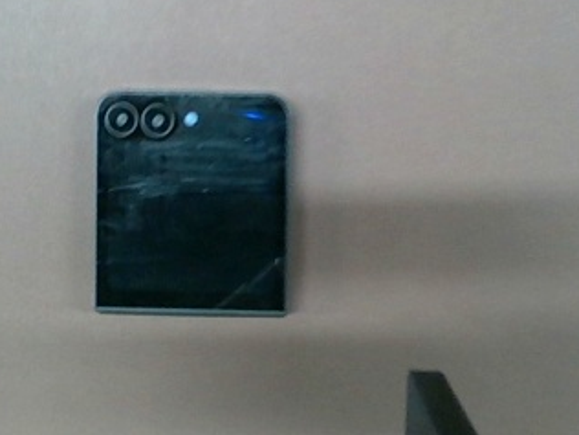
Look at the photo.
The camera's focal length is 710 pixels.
[request] Depth of the small square black flip phone from the viewer?
1. 793 mm
2. 265 mm
3. 458 mm
[reply] 2. 265 mm
[request] How wide do my fingers need to spread to hold the small square black flip phone?
1. 40 mm
2. 72 mm
3. 12 mm
4. 22 mm
[reply] 2. 72 mm
